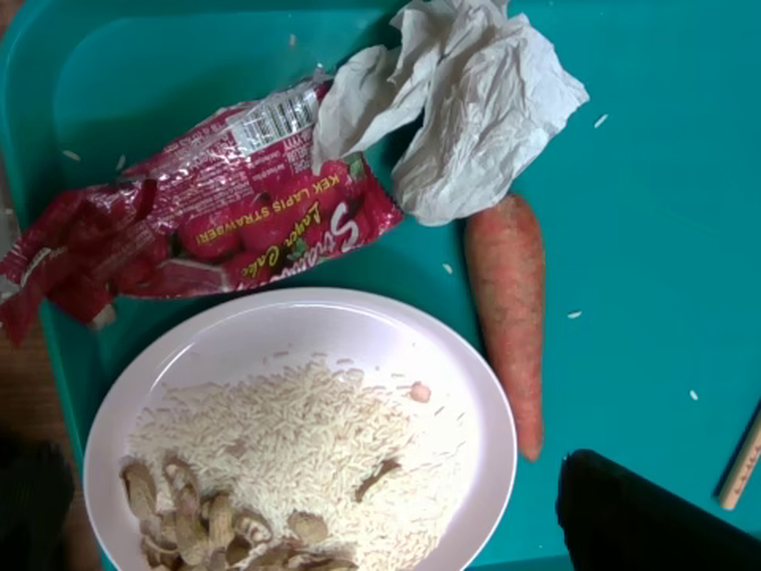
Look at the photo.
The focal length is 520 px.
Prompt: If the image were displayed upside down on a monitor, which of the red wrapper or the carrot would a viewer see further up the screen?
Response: The carrot

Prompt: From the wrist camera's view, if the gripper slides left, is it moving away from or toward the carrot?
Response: Away from

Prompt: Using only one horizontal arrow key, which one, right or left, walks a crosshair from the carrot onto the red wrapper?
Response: Left

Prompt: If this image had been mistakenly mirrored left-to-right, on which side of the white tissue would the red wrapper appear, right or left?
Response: Right

